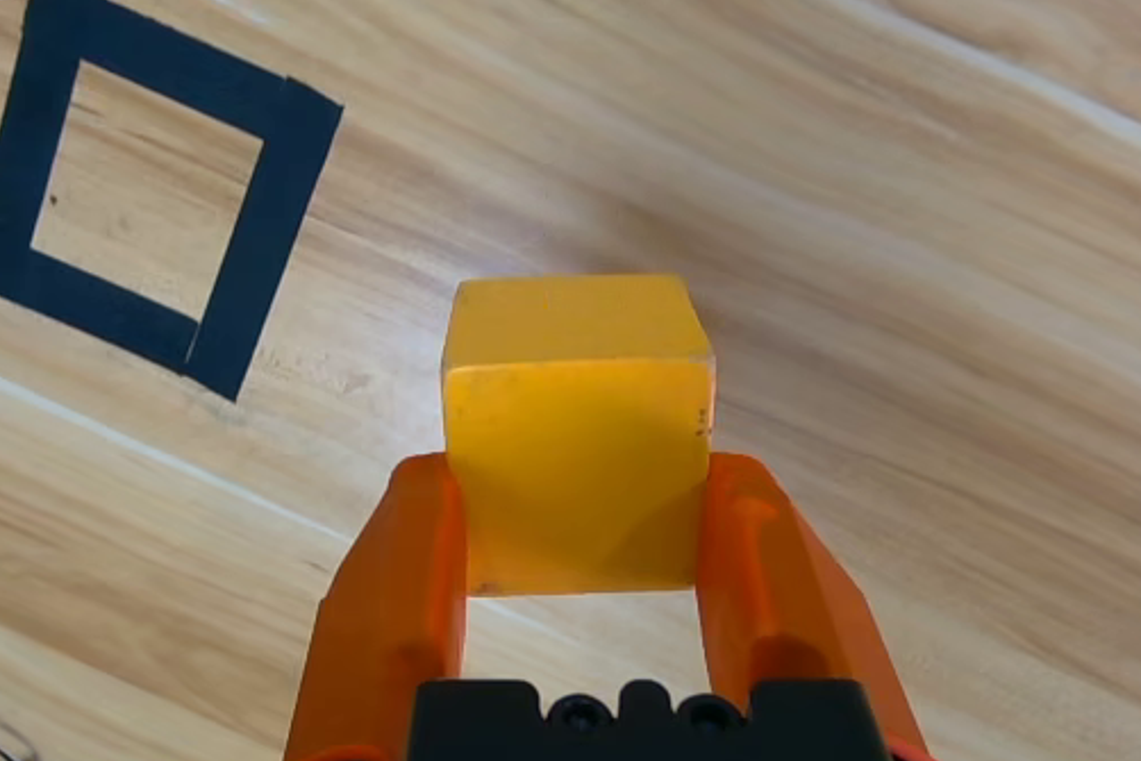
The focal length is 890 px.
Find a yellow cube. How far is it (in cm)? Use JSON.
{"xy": [576, 378], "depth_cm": 12.9}
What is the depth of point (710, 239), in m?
0.270
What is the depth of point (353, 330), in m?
0.287
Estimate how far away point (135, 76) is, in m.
0.274
